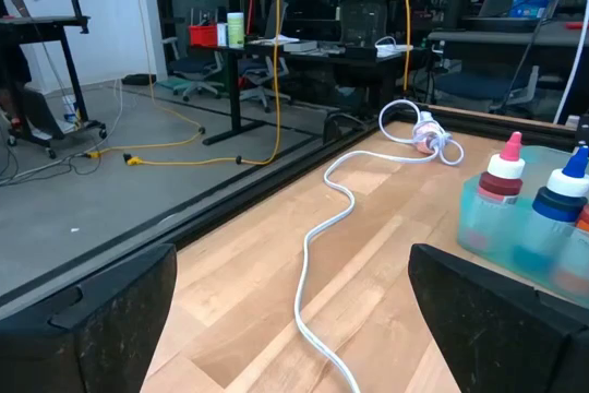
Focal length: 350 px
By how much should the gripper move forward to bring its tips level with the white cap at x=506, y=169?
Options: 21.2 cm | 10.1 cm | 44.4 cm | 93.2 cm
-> 21.2 cm
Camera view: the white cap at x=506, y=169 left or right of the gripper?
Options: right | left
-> right
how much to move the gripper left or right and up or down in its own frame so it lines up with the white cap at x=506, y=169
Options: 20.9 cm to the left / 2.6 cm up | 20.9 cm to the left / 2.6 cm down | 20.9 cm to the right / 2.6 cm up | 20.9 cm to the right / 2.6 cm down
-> 20.9 cm to the right / 2.6 cm down
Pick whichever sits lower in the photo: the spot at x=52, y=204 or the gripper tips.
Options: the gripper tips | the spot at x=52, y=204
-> the gripper tips
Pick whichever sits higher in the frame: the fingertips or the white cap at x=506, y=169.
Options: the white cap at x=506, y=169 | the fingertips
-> the white cap at x=506, y=169
